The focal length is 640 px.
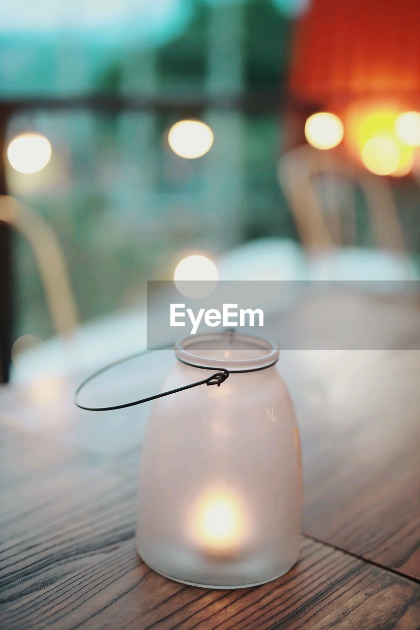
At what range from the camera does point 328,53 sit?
3609 mm

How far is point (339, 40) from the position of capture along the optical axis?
3572 millimetres

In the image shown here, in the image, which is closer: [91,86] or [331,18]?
[91,86]

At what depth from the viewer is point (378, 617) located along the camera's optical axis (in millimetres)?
391

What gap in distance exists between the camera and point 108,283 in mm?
2590

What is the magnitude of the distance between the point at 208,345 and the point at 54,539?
181mm

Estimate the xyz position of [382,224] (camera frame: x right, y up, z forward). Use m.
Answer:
(0.66, 0.35, 2.44)

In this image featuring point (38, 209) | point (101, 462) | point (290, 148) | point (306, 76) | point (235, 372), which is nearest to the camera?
point (235, 372)

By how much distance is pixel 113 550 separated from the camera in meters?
0.45

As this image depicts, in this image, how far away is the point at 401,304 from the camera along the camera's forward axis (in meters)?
1.25

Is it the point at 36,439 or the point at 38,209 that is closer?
the point at 36,439

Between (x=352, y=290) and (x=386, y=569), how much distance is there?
98 cm

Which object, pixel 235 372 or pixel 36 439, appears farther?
pixel 36 439

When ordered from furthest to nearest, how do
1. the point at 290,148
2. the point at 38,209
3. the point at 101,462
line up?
the point at 290,148, the point at 38,209, the point at 101,462

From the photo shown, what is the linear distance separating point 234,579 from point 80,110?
1.67 m

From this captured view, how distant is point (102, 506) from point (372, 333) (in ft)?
2.14

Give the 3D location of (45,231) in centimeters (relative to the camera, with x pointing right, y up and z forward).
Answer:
(-48, 24, 185)

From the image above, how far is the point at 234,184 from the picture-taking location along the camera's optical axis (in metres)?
3.31

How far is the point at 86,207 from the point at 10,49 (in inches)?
25.0

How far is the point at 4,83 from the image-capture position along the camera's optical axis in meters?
2.32

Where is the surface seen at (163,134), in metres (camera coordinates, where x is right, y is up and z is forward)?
(-0.20, 0.77, 2.72)

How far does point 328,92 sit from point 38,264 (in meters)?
2.27

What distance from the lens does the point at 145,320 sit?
2.72m
